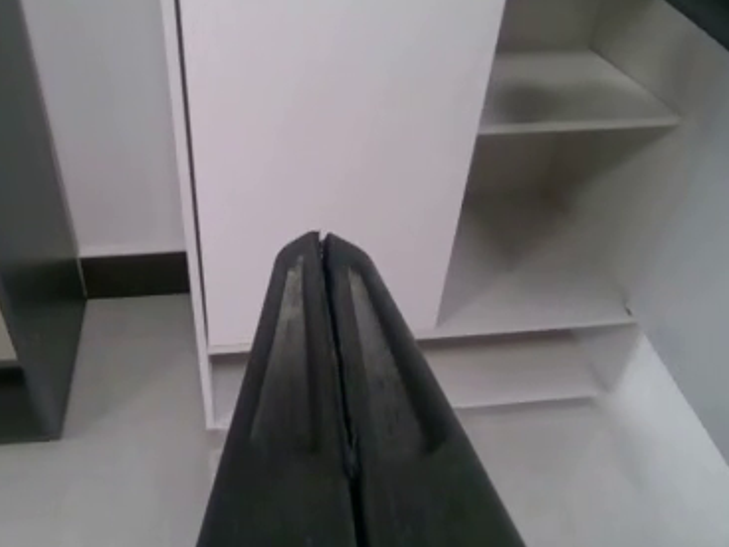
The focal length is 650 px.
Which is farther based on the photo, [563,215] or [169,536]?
[563,215]

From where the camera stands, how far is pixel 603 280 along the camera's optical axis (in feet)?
2.52

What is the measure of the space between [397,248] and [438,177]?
8.0 centimetres

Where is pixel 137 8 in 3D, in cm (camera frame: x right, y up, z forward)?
(-24.4, 28.5, 67.1)

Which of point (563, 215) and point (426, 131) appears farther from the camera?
point (563, 215)

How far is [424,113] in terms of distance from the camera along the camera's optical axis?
1.755 feet

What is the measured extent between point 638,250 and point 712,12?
321 mm

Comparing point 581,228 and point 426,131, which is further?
point 581,228

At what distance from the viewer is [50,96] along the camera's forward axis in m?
0.71

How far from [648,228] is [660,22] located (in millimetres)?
201

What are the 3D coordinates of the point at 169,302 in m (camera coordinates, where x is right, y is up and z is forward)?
(-0.276, -0.041, 0.888)

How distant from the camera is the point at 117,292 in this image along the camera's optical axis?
2.891ft

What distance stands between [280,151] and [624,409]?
544 mm

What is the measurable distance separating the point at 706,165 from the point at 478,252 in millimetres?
249

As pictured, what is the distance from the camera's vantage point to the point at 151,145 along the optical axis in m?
0.77

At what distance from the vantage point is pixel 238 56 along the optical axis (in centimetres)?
47.0

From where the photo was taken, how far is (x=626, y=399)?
0.82 metres

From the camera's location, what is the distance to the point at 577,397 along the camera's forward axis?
2.710ft

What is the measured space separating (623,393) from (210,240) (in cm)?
53.9

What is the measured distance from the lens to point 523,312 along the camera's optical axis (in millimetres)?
724

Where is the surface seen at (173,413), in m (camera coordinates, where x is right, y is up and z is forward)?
(-0.225, -0.165, 0.737)
